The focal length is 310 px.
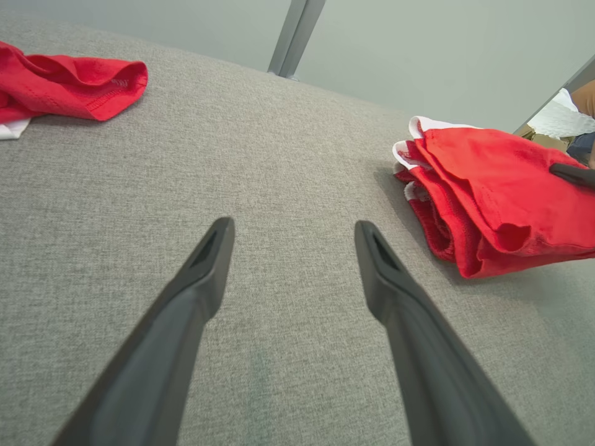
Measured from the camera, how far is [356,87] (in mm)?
737

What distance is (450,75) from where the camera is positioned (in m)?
0.77

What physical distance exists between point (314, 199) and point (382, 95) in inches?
25.71

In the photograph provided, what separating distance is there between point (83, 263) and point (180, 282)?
0.10 m

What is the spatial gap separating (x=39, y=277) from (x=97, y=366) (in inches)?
1.91

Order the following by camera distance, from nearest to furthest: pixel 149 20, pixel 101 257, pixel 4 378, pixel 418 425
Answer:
pixel 418 425 < pixel 4 378 < pixel 101 257 < pixel 149 20

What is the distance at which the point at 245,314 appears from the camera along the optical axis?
16.1 cm

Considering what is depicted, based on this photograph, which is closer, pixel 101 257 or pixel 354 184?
pixel 101 257

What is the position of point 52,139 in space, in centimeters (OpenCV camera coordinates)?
(-14.7, -5.0, 16.9)

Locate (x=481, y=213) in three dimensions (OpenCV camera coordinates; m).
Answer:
(0.142, -0.007, 0.237)

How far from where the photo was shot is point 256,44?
23.40 inches

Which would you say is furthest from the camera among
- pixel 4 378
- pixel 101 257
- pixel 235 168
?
pixel 235 168

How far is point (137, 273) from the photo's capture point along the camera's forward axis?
148 millimetres

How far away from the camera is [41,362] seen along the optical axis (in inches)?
4.47

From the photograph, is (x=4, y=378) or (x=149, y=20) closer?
(x=4, y=378)

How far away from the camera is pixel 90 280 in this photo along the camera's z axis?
5.39 inches

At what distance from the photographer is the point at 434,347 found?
6.7cm

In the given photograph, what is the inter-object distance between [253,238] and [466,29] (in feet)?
2.56

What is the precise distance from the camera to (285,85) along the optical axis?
34.3 centimetres

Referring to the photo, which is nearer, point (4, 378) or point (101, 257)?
point (4, 378)

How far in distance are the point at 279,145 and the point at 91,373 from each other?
201mm

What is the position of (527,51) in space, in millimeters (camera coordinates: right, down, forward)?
(583, -436, 749)

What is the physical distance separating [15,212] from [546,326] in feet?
1.29
